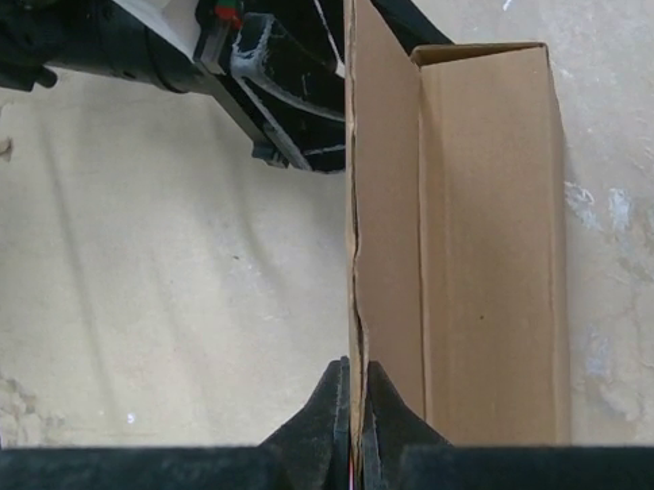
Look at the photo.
The depth of pixel (588, 222) is 28 cm.
A straight line from pixel (177, 112) to pixel (423, 37) would be 19 cm long.
Between pixel (615, 220) and pixel (177, 112), the greater distance from the camera belongs to pixel (177, 112).
